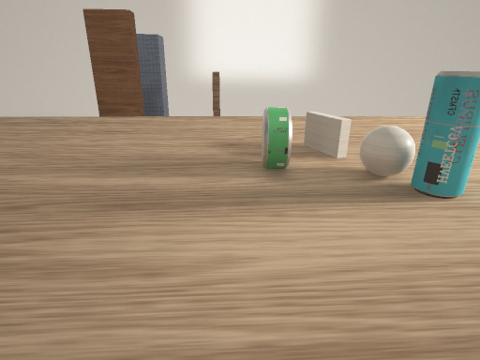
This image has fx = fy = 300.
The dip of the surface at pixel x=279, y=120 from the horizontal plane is 44 deg.
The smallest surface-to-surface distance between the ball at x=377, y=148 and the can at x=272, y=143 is 9 cm.
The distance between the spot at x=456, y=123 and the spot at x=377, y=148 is 9 cm.
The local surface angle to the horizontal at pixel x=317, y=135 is 90 deg.
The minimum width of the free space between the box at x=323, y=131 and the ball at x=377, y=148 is 5 cm.
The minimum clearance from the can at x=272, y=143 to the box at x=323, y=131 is 8 cm.
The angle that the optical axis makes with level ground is 21 deg.
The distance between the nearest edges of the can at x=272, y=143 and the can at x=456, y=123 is 15 cm.
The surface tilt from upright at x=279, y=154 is 16 deg.
